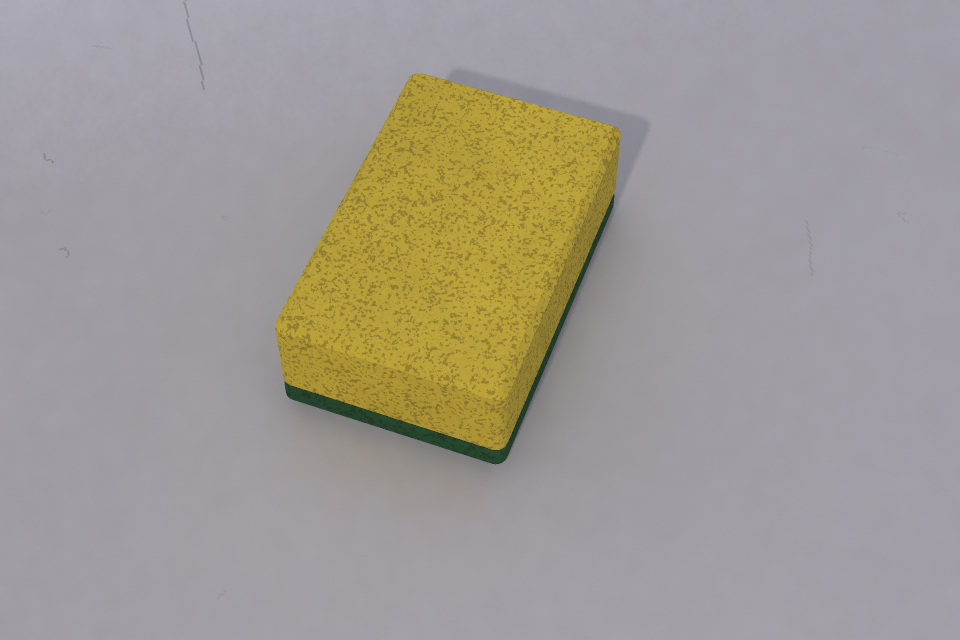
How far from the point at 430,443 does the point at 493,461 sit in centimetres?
1.7

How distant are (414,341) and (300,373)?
0.035 meters

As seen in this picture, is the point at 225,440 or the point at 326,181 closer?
the point at 225,440

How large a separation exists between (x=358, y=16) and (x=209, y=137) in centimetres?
6.7

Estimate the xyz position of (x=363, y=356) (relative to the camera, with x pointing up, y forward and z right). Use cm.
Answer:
(-0.9, 42.2, -2.9)

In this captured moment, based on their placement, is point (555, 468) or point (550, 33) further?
point (550, 33)

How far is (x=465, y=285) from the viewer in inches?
17.06

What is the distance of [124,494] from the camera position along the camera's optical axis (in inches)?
17.14

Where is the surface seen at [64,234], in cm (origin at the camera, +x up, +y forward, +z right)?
(2.4, 48.5, -11.9)

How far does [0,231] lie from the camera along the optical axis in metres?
0.486

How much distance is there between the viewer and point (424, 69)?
52.4 centimetres

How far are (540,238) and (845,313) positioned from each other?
0.301 ft

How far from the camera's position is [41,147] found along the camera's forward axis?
50.5cm

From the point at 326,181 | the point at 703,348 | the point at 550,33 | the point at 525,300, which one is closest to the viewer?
the point at 525,300

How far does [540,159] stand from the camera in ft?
1.504

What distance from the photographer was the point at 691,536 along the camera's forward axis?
0.429m

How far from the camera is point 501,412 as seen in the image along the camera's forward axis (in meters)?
0.420
